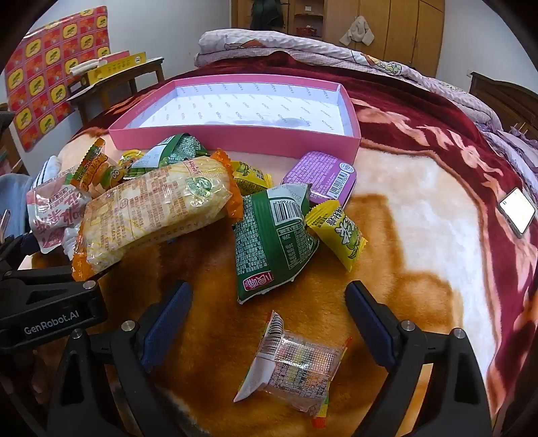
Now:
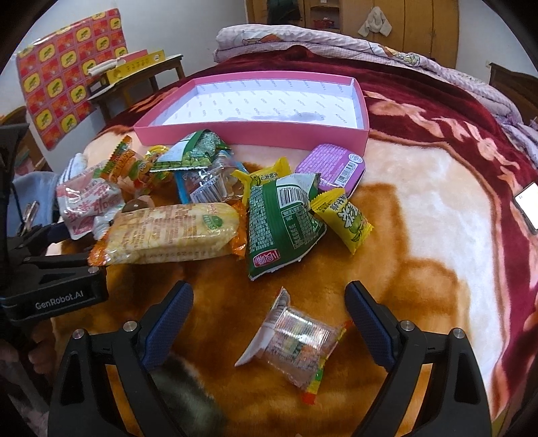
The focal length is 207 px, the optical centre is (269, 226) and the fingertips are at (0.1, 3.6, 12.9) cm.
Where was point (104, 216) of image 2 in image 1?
[75, 228]
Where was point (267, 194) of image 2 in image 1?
[258, 207]
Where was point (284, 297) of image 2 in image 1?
[278, 322]
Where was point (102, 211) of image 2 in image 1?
[72, 222]
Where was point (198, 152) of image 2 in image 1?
[176, 157]
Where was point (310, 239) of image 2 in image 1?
[305, 257]
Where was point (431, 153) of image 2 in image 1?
[419, 162]
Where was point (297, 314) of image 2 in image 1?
[295, 340]
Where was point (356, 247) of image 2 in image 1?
[352, 264]
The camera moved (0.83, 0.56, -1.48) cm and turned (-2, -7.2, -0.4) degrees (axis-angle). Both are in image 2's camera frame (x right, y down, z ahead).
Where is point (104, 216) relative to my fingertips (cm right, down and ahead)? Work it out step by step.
Same point in image 1: (75, 228)
Lens distortion: too large to triangulate
Estimated depth ≈ 15.0 cm
Right of the camera ≈ -15.6 cm
Down from the camera ≈ -0.9 cm
From the fingertips = (right, down, depth) − fingertips = (-15.6, -0.9, 15.0) − (0.1, 3.6, 12.9) = (-15.7, -4.5, 2.1) cm
Would the fingertips close on that exact spot? no
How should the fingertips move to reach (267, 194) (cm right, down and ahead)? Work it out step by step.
Same point in image 1: (258, 207)
Lens distortion: small
Without the rotation = (258, 207) rotated by (2, 7.2, 0.4) degrees = (284, 200)
Shift in x = 284 − 267 = 17 px
Pixels from centre = 284 − 269 = 15 px
Depth = (focal length × move right − pixels from centre × move ahead) / shift = (207 × 0.83 − 15 × (-1.48)) / 17 = (171.81 − (-22.2)) / 17 = 194.01 / 17 = 11.4 cm
Right of the camera = (x − centre x) × depth / focal length = (267 − 269) × 11.4 / 207 = -0.1 cm
Down from the camera = (y − centre y) × depth / focal length = (194 − 226) × 11.4 / 207 = -1.8 cm
From the fingertips = (right, down, depth) − fingertips = (-0.1, -1.8, 11.4) − (0.1, 3.6, 12.9) = (-0.2, -5.4, -1.5) cm
Would the fingertips close on that exact spot? no
